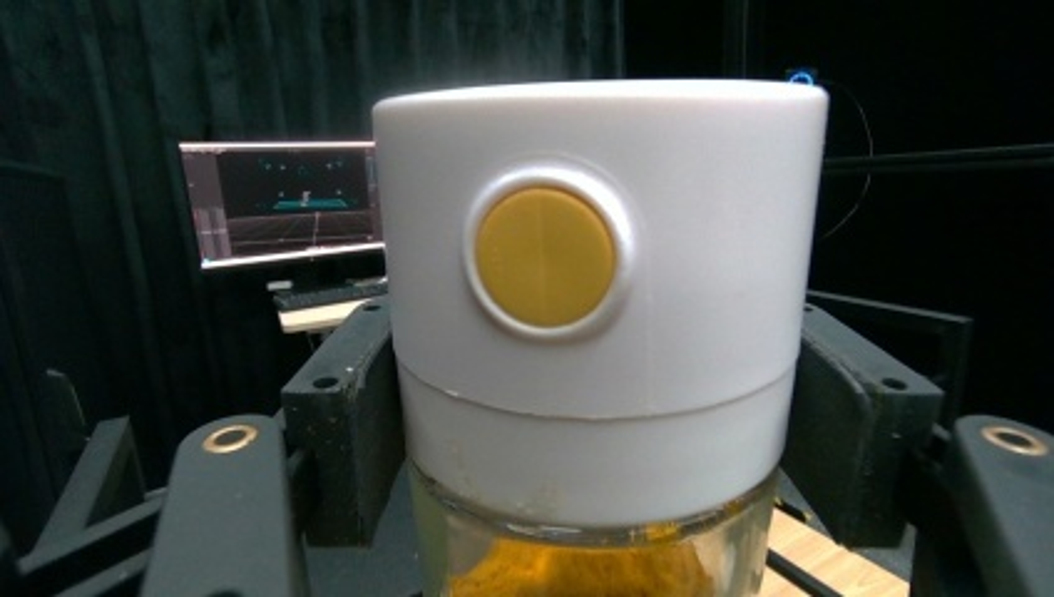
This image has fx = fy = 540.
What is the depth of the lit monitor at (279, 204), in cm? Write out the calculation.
Real size: about 33.2 cm
Edges: (278, 143), (280, 260)
Apparent size = sqrt((280 - 278)^2 + (260 - 143)^2) = 117 px
Distance = focal length * real size / apparent size = 540 * 33.2 / 117 = 153.2 cm
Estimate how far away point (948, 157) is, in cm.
102.9
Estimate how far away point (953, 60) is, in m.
1.078
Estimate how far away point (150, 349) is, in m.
1.578
